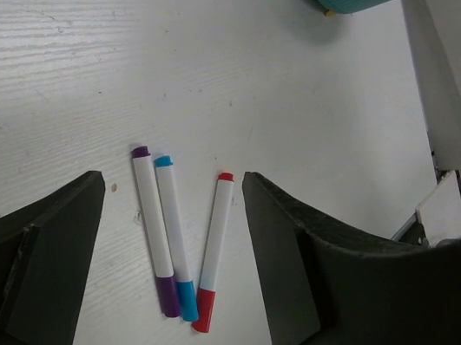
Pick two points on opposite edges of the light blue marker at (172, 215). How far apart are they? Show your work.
True span: about 12.2 cm
Endpoints: (162, 156), (190, 321)
Span in pixels = sqrt((190 - 162)^2 + (321 - 156)^2) = 167 px
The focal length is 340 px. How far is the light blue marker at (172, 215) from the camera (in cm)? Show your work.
Depth = focal length * true span / span in pixels = 340 * 12.2 / 167 = 24.8 cm
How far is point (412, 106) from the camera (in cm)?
54.7
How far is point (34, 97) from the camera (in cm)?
20.1
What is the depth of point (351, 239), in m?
0.073
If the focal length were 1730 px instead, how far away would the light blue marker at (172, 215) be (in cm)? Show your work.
Depth = focal length * true span / span in pixels = 1730 * 12.2 / 167 = 126.4 cm
